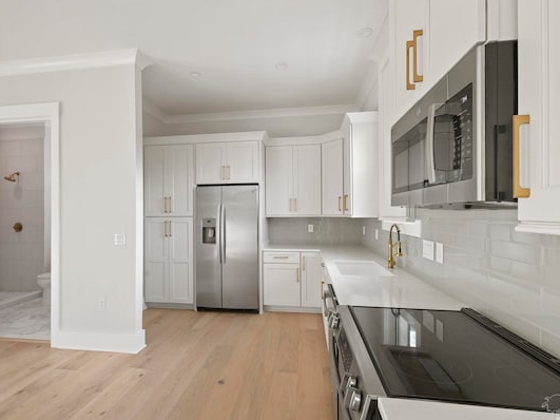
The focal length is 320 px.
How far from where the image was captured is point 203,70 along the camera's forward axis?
3246 millimetres

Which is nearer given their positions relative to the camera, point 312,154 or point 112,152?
point 112,152

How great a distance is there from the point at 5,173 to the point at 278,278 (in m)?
4.67

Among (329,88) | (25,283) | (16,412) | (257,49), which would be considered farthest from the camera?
(25,283)

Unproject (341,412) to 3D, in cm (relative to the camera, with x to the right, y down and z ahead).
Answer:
(23, 78, 126)

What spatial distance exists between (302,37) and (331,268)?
1.93 m

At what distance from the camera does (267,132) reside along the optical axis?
455 centimetres

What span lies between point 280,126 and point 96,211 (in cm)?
280

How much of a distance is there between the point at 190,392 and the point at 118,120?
7.79 ft

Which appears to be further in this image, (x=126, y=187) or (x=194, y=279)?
(x=194, y=279)

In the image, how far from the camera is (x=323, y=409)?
209 centimetres

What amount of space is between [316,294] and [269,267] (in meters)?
0.68

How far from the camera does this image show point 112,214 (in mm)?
2876

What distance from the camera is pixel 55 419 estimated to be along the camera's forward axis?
1.93 meters

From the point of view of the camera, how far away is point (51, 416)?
1.96 meters

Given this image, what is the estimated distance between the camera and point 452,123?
0.87 m

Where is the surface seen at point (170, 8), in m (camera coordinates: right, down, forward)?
(-0.79, -1.44, 2.22)

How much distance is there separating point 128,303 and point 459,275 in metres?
2.64

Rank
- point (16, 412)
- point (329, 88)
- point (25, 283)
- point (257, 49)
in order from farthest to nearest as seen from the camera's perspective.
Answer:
point (25, 283) > point (329, 88) > point (257, 49) > point (16, 412)

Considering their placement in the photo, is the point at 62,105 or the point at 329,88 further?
the point at 329,88

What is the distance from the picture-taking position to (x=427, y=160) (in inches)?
38.4

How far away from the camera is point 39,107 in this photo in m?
2.93

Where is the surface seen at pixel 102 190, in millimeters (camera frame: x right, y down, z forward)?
(-1663, -183, 2885)
